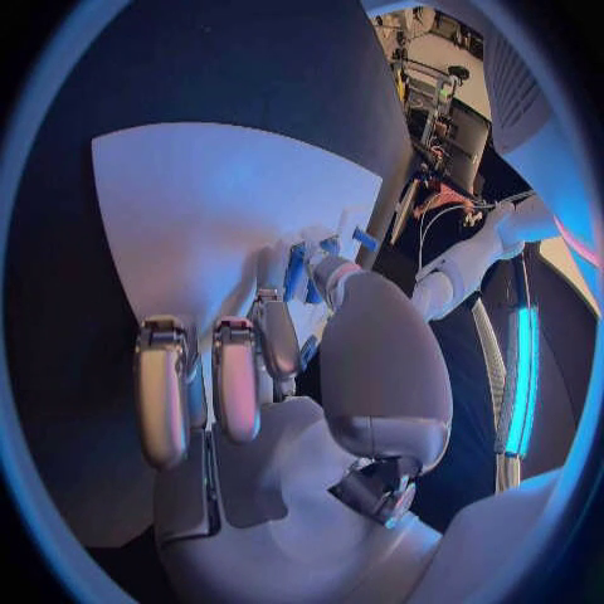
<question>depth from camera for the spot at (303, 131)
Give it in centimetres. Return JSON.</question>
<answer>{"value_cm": 10.2}</answer>
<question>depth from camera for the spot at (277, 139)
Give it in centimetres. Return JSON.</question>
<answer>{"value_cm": 9.0}</answer>
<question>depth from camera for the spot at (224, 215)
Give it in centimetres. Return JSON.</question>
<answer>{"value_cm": 9.0}</answer>
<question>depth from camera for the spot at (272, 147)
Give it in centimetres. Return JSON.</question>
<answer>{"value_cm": 9.1}</answer>
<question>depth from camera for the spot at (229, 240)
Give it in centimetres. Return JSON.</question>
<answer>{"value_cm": 10.2}</answer>
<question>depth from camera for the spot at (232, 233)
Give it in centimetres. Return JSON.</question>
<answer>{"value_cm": 10.1}</answer>
